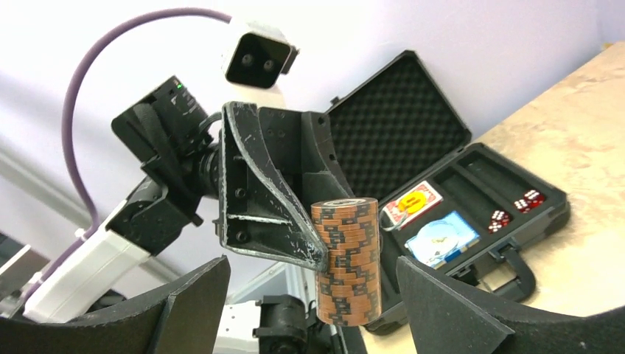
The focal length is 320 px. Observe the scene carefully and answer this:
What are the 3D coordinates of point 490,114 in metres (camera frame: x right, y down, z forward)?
(0.372, -0.143, 0.686)

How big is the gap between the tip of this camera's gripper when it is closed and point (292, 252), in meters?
0.048

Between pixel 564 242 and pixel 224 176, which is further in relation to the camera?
pixel 564 242

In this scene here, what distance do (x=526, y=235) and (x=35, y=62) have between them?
81.4 cm

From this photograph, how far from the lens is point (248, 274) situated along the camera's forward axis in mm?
805

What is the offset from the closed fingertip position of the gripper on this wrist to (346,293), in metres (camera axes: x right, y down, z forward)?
(0.018, 0.027, 0.032)

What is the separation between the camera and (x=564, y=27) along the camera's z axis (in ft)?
2.043

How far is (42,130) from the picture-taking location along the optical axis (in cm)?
58.3

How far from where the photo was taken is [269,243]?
0.687ft

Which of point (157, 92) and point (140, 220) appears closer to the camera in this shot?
point (157, 92)

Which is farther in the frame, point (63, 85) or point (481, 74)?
point (481, 74)

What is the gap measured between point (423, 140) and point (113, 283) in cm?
53.4

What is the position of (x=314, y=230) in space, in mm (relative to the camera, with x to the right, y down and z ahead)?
(-2, 28, 183)

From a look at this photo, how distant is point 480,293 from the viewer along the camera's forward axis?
91mm

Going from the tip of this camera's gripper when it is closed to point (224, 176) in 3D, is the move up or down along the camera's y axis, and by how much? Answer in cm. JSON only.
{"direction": "up", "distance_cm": 3.9}

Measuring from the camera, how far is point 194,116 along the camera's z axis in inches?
10.87

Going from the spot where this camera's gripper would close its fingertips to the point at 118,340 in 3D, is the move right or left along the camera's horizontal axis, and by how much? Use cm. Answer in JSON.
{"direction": "left", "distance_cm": 3.7}

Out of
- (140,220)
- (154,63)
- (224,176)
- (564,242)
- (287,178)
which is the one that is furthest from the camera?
(154,63)

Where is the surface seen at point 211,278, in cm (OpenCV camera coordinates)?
(-3.9, 3.6, 11.9)

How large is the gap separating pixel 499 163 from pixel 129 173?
0.688 meters

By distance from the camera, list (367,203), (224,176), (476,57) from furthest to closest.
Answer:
(476,57) > (224,176) > (367,203)

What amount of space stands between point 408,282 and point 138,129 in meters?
0.245

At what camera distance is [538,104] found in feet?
2.071

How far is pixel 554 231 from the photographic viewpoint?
0.435m

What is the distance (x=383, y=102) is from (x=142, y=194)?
17.48 inches

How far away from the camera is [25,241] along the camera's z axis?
78.0 centimetres

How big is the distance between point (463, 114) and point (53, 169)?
2.728ft
